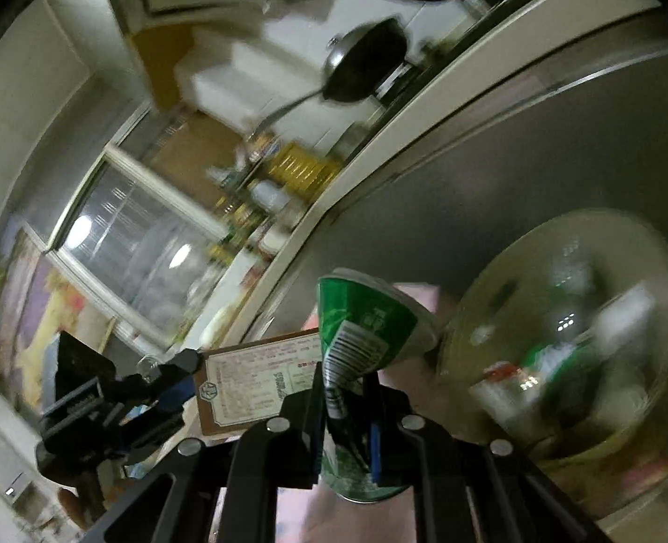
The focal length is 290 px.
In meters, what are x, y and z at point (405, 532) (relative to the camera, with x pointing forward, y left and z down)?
(0.118, -0.043, 0.160)

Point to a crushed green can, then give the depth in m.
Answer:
(368,334), 0.098 m

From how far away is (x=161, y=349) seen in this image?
126.6 centimetres

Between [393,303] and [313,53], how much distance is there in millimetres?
1216

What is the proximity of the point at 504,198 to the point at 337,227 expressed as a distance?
22.80 inches

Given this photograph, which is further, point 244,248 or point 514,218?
point 244,248

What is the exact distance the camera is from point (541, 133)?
23.1 centimetres

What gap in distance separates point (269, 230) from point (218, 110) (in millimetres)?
769

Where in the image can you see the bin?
(574, 334)

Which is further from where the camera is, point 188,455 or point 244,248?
point 244,248

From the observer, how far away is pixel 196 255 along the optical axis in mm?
1418

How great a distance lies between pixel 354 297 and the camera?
10.0 centimetres

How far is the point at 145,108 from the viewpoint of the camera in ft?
4.121

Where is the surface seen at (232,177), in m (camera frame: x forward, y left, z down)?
(1.174, 0.451, -0.423)

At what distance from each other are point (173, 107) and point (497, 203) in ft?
5.444

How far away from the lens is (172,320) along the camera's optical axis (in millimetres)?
1347

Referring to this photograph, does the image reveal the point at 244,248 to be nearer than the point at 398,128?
No

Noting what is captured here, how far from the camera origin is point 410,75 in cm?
50.0

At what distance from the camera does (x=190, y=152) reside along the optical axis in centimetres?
135.8
